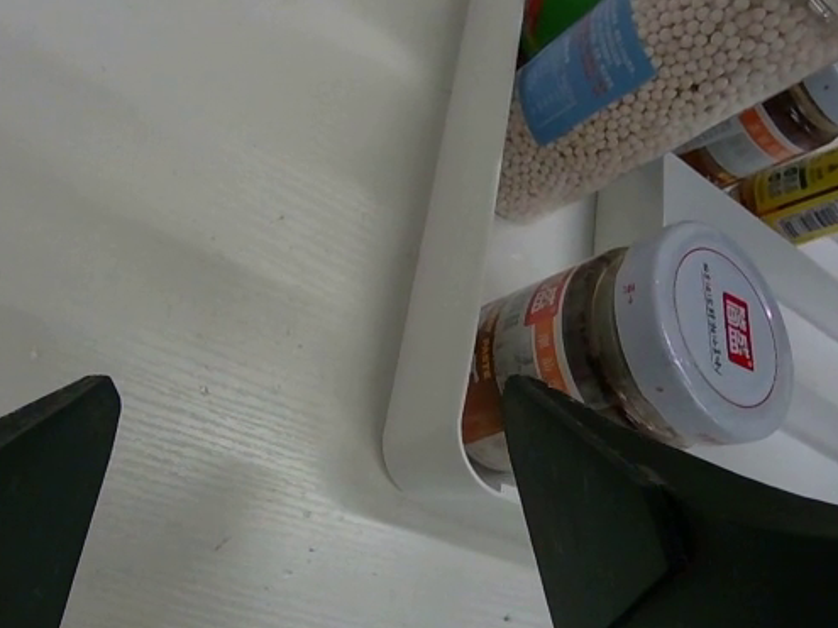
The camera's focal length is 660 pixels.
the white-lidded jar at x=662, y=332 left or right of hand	Right.
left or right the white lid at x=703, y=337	Right.
